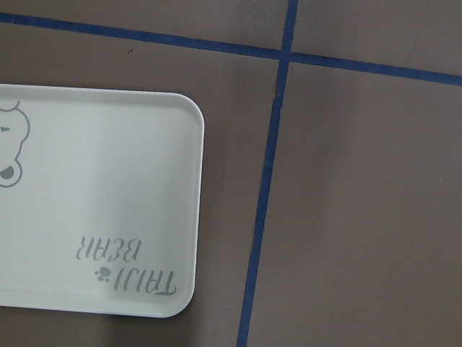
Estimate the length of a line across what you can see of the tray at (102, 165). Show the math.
Actual size ≈ 22.7 cm
Opposite edges: (90, 312), (103, 89)
Apparent size = √((103 − 90)² + (312 − 89)²) = 223 px
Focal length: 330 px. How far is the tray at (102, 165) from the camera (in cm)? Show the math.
Depth = focal length × actual size / apparent size = 330 × 22.7 / 223 = 33.6 cm
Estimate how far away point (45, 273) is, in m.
0.344
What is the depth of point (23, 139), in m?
0.346
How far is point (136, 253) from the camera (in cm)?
34.3
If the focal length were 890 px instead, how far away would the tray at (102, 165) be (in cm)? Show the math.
Depth = focal length × actual size / apparent size = 890 × 22.7 / 223 = 90.6 cm
